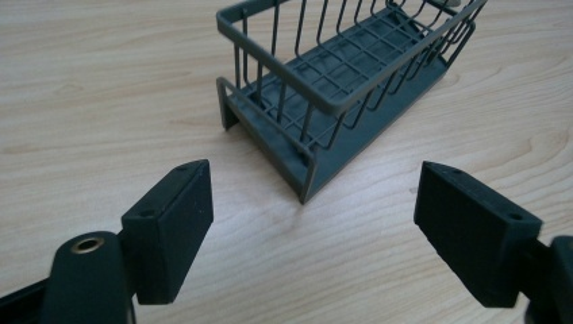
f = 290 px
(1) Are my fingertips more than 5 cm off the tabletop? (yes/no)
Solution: Yes.
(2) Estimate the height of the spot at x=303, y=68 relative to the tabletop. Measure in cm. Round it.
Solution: Approx. 4 cm.
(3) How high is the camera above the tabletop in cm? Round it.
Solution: Approx. 20 cm.
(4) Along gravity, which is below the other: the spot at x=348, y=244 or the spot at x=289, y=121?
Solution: The spot at x=348, y=244.
